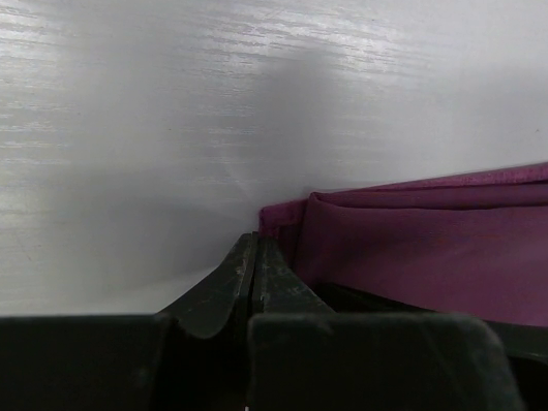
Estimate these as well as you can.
Depth of the spot at (446, 273) from the viewer? Roughly is fine. Answer: 0.20 meters or so.
Which one is less deep in the scene, the spot at (241, 398) or the spot at (464, 217)? Answer: It looks like the spot at (241, 398) is nearer.
depth of the spot at (0, 98)
Roughly is fine. Answer: The depth is 0.11 meters.
Farther one, the spot at (531, 42) or the spot at (102, 266)? Answer: The more distant is the spot at (531, 42).
So how far away from us is the spot at (306, 199) in this picture? Roughly is fine. Answer: About 0.15 meters from the camera.
